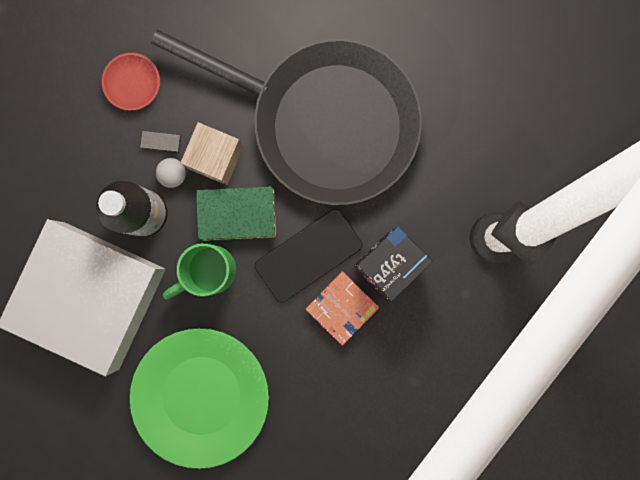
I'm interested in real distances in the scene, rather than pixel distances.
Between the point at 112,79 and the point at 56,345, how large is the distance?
396 millimetres

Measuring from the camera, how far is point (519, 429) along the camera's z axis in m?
1.072

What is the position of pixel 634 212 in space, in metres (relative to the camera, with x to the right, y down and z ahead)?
(0.247, -0.022, 0.572)

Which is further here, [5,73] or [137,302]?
[5,73]

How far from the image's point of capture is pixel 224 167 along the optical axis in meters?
1.024

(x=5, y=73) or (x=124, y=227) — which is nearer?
(x=124, y=227)

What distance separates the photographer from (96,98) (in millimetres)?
1090

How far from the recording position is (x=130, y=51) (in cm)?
109.3

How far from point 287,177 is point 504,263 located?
1.134ft

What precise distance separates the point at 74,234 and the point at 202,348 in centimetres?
24.4

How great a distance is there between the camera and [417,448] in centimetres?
107.1

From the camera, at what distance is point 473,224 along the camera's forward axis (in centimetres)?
108.3

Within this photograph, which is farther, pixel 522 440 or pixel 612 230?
pixel 522 440

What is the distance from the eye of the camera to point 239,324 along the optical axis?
107.7 centimetres

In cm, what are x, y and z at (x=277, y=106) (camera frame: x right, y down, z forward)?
(-6.3, -19.9, 108.3)

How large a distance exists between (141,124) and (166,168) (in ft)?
0.314

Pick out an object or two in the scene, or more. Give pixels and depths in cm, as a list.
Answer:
- bowl (130, 81): 108.7 cm
- box (342, 308): 105.1 cm

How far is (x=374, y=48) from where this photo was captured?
104.8 cm
